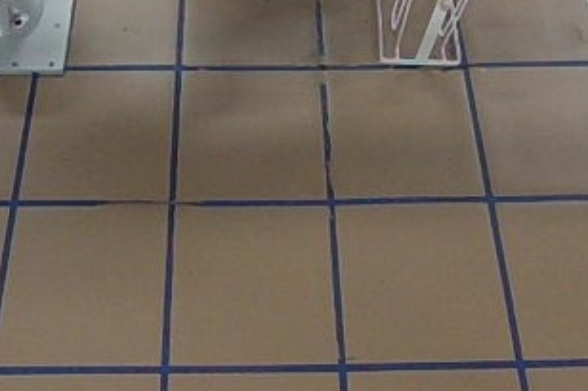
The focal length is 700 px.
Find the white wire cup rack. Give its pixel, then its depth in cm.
(415, 23), 120.2 cm
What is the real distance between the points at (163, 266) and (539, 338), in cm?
52.8
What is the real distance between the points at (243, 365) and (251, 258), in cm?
14.7
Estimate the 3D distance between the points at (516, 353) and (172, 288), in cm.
47.7
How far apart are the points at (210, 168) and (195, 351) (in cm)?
27.2
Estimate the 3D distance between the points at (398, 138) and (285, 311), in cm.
32.8
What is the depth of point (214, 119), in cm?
113.4
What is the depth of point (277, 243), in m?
1.031
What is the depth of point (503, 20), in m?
1.223
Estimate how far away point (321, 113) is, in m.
1.137
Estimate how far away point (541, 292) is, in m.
0.987
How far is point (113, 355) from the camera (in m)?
0.954
